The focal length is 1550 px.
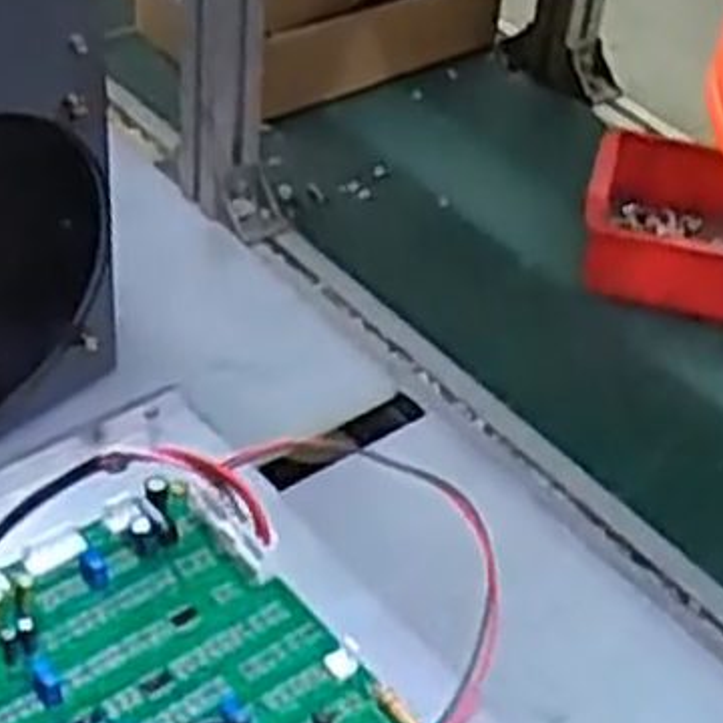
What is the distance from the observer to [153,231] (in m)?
1.015

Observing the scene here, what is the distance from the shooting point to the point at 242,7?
1021 millimetres

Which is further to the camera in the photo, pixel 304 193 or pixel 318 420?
pixel 304 193

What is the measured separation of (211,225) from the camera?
3.417 feet

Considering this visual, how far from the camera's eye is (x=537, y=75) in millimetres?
1212

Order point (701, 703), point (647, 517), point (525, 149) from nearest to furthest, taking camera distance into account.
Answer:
point (701, 703) → point (647, 517) → point (525, 149)

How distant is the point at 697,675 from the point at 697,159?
37.9 cm

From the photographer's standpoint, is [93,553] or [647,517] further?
[647,517]

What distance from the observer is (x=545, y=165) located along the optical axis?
45.69 inches

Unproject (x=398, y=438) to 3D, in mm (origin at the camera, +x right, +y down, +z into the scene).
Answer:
(22, 46, 930)

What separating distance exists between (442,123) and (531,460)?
0.356m

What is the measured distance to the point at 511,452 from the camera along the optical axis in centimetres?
92.8

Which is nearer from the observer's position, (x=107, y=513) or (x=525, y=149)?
(x=107, y=513)

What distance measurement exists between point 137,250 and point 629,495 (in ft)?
1.134

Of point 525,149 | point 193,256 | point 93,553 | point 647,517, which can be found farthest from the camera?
point 525,149

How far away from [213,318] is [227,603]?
0.497 metres

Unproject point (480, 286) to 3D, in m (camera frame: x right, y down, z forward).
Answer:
(0.079, -0.050, 1.023)

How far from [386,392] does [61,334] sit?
0.687ft

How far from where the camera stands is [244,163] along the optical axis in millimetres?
1046

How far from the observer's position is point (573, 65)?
3.872ft

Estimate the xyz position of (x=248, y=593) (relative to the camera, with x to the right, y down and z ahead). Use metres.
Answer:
(-0.036, 0.073, 0.495)

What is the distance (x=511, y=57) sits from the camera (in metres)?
1.244

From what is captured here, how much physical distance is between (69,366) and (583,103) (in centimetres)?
49.7
